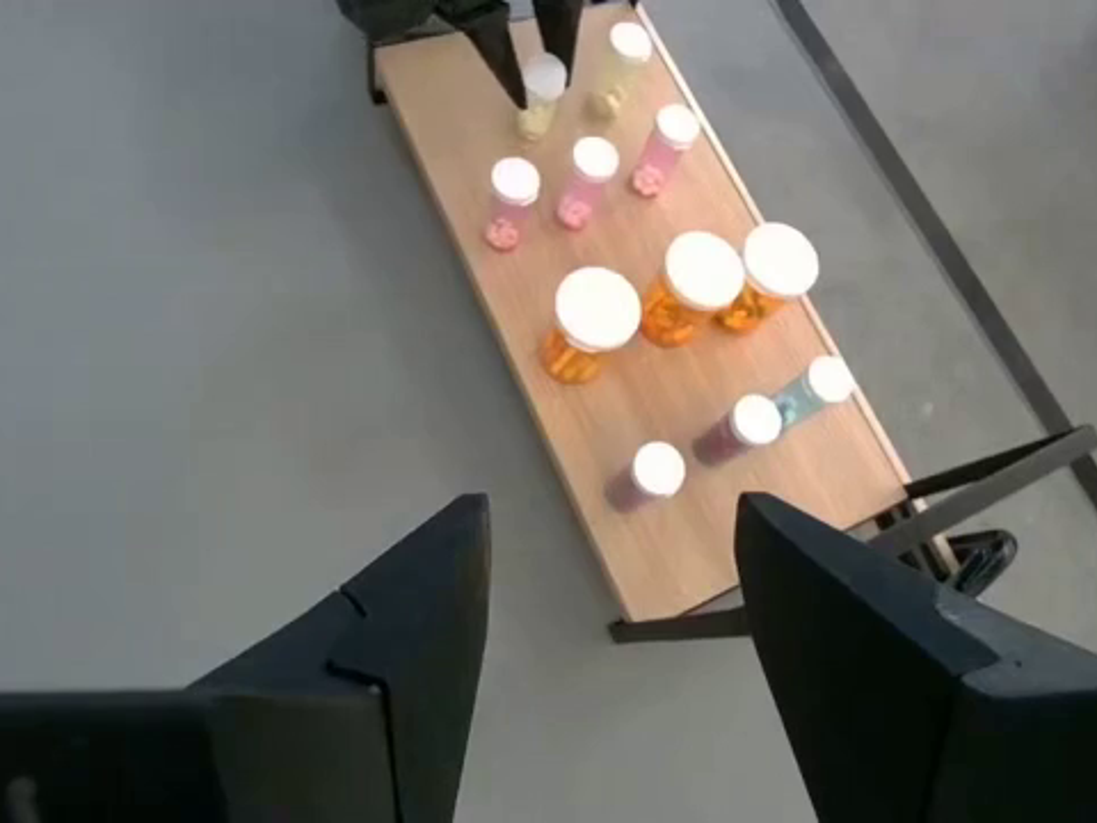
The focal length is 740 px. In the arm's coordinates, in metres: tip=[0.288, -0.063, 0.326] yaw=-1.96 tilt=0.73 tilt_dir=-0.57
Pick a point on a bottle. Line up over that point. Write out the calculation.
Bottle: pixel (698, 284)
Spot straight below the gripper: (477, 651)
Gap right in the image ≈ 0.101 m
Gap up in the image ≈ 0.181 m
Image right, in the arm's axes = (cos(yaw), sin(yaw)) = (cos(-1.96), sin(-1.96)) = (-0.379, -0.925)
Image up, in the arm's axes = (-sin(yaw), cos(yaw)) = (0.925, -0.379)
Move = gap right * image right + gap up * image up = 0.101 * (-0.379, -0.925) + 0.181 * (0.925, -0.379) = (0.129, -0.162) m
Goal = tip + move = (0.288, -0.063) + (0.129, -0.162) = (0.417, -0.225) m
Length of the move = sqrt(0.129^2 + (-0.162)^2) = 0.207 m
Lined up already (within 0.02 m)? 0.207 >= 0.02, so no
